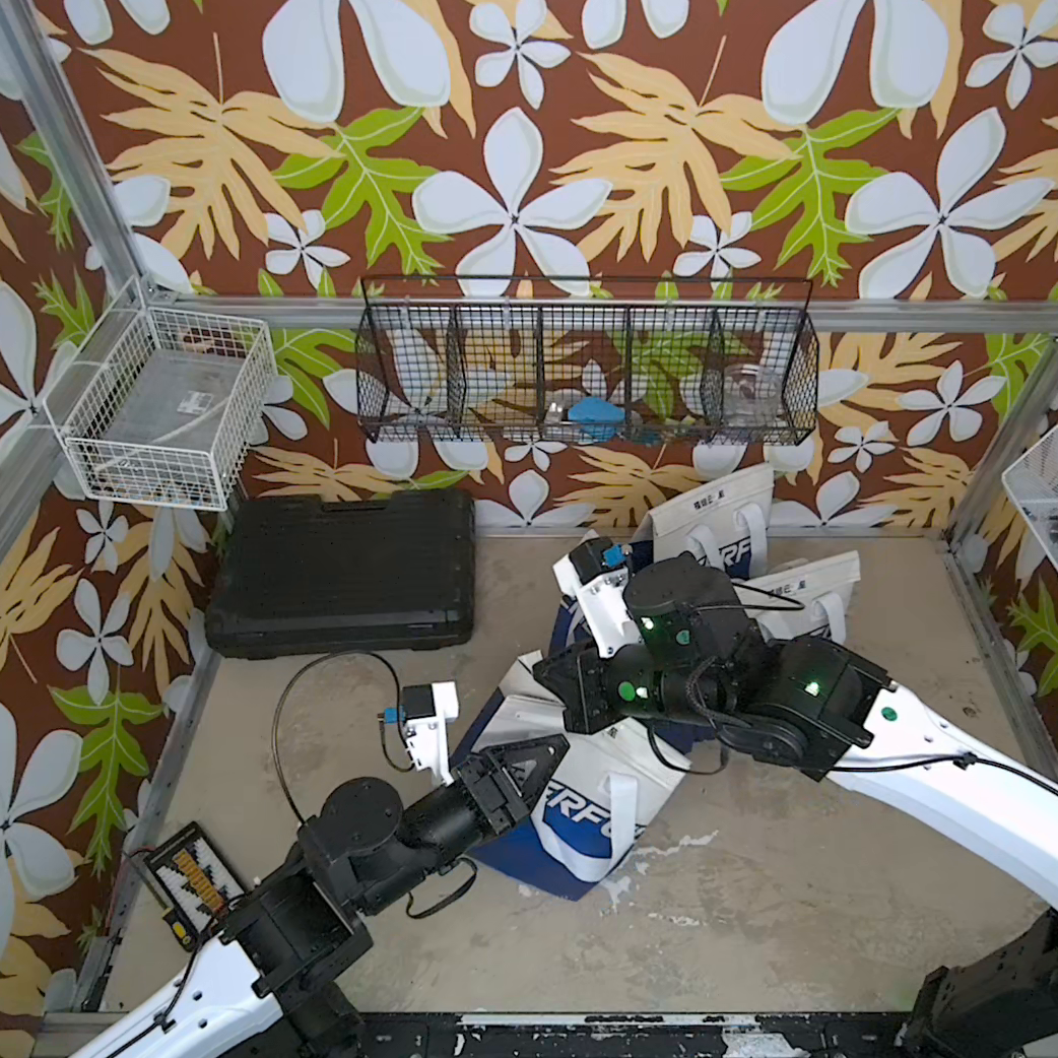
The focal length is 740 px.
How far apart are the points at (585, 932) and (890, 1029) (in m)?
0.33
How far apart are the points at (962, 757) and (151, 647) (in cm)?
96.5
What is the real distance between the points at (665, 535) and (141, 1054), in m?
0.69
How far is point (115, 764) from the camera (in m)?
0.91
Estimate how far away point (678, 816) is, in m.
0.90
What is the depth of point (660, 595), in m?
0.48
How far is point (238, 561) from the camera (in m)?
1.10
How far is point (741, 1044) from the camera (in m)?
0.77
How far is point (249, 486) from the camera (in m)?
1.20
